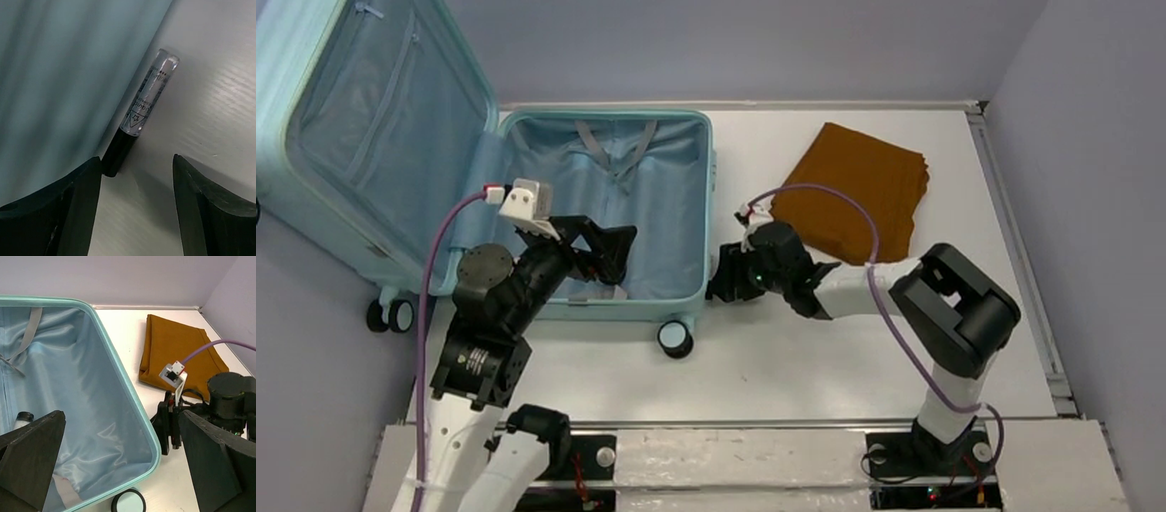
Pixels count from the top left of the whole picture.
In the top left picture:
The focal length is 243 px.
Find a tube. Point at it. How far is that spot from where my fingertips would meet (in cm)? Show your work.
Where the fingertips would meet: at (136, 162), depth ~ 14.9 cm
Tube: at (141, 114), depth ~ 15.6 cm
Forward = object depth - fingertip depth = 15.6 - 14.9 = 0.7 cm
Right of the fingertips ~ 0.3 cm
Down from the fingertips ~ -3.0 cm
Distance = sqrt(forward**2 + right**2 + down**2) = sqrt(0.7**2 + 0.3**2 + (-3.0)**2) = 3.1 cm
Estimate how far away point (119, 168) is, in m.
0.172
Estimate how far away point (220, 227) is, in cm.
5.6
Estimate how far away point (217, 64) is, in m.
0.142
